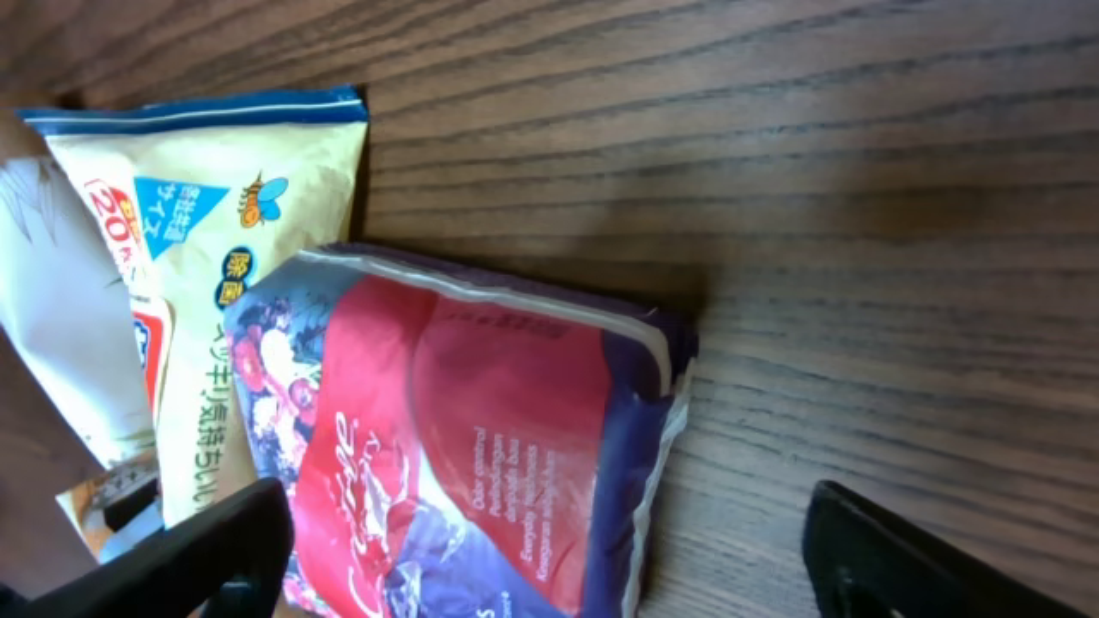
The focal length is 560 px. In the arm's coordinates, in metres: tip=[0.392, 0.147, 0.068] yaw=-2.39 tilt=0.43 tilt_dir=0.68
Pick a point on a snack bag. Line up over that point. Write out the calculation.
Snack bag: at (464, 393)
Where the gripper would land: (586, 444)
Offset right in the image ~ -0.028 m
Offset up in the image ~ 0.005 m
Image right, in the arm's axes = (cos(yaw), sin(yaw)) = (cos(-2.39), sin(-2.39)) = (-0.731, -0.683)
Image up, in the arm's axes = (-sin(yaw), cos(yaw)) = (0.683, -0.731)
Move = offset right * image right + offset up * image up = -0.028 * (-0.731, -0.683) + 0.005 * (0.683, -0.731) = (0.024, 0.015) m
Target = tip + move = (0.392, 0.147) + (0.024, 0.015) = (0.416, 0.162) m
Length of the move = sqrt(0.024**2 + 0.015**2) = 0.028 m
Lined up before the move (within 0.02 m)? 0.028 >= 0.02, so no
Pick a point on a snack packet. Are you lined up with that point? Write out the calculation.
Snack packet: at (71, 337)
Where the gripper would land: (586, 444)
Offset right in the image ~ -0.239 m
Offset up in the image ~ -0.034 m (as if seen from straight overhead; perspective puts the point's pixel above the landing spot)
Image right, in the arm's axes = (cos(yaw), sin(yaw)) = (cos(-2.39), sin(-2.39)) = (-0.731, -0.683)
Image up, in the arm's axes = (-sin(yaw), cos(yaw)) = (0.683, -0.731)
Move = offset right * image right + offset up * image up = -0.239 * (-0.731, -0.683) + (-0.034) * (0.683, -0.731) = (0.151, 0.188) m
Target = tip + move = (0.392, 0.147) + (0.151, 0.188) = (0.543, 0.335) m
Length of the move = sqrt(0.151**2 + 0.188**2) = 0.241 m
Lined up (within 0.02 m)? 0.241 >= 0.02, so no
